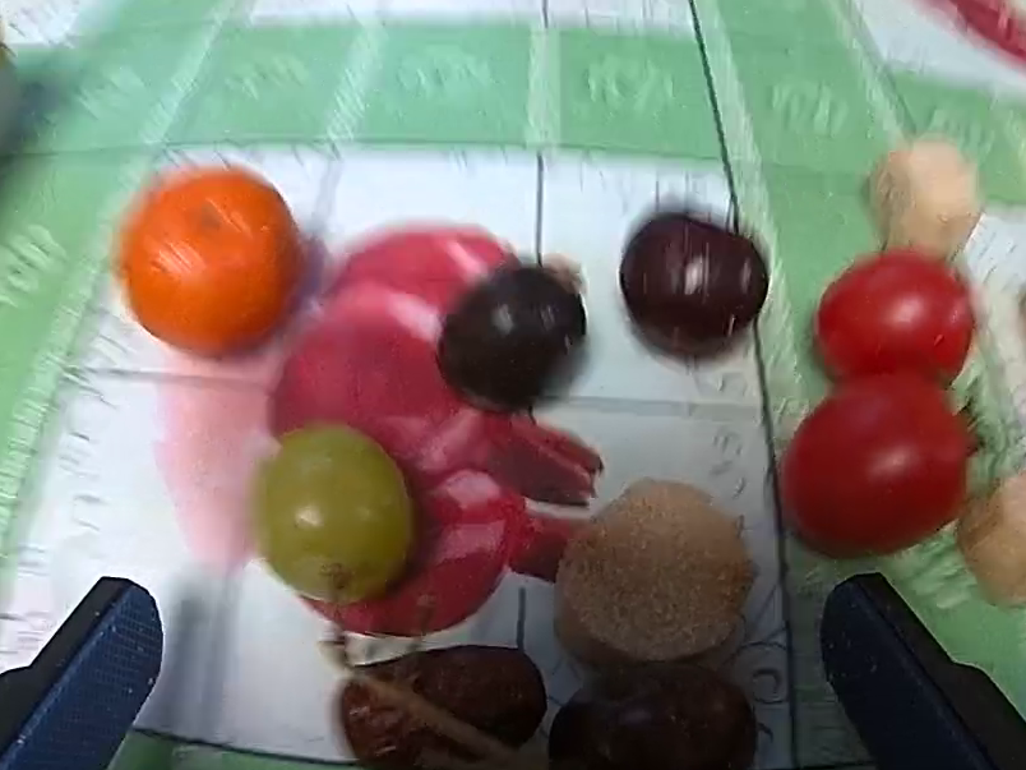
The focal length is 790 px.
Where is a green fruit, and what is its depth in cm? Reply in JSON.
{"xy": [333, 517], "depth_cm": 11.1}
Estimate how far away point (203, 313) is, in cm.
13.4
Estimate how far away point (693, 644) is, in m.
0.109
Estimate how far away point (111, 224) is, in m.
0.172
